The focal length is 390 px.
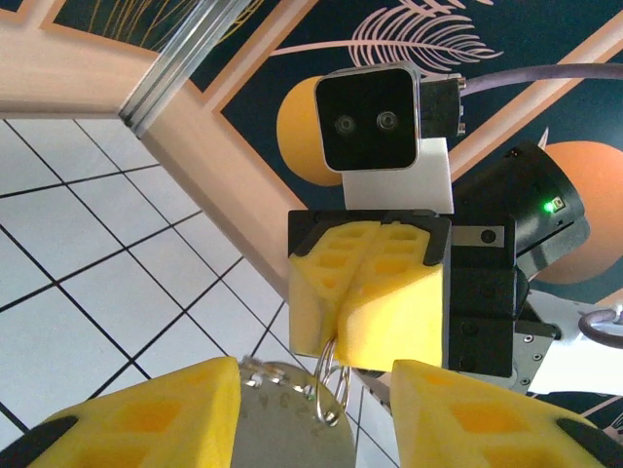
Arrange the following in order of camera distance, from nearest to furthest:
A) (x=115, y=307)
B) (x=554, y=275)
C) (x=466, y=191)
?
(x=466, y=191)
(x=115, y=307)
(x=554, y=275)

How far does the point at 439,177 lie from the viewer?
168 millimetres

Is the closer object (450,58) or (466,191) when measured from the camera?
(466,191)

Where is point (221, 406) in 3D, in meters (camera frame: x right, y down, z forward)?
(-0.018, 0.034, 0.077)

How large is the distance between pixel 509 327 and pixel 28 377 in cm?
32.9

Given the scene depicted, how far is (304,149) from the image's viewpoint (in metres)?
0.656

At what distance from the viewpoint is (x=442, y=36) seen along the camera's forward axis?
1.854 feet

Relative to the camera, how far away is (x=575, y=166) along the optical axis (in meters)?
0.579

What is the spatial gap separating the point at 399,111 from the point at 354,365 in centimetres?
10.4

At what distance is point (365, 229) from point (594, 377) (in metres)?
0.228

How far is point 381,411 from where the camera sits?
648 millimetres

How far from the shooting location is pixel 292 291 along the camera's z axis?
0.126 metres

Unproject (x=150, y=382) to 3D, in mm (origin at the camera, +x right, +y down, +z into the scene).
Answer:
(-32, 29, 77)

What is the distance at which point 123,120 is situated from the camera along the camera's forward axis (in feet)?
2.180

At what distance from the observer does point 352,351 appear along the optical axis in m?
0.100

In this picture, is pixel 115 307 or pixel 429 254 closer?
pixel 429 254

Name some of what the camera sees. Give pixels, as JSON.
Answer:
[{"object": "keyring", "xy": [321, 380]}]

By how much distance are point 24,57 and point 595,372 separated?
2.001 feet
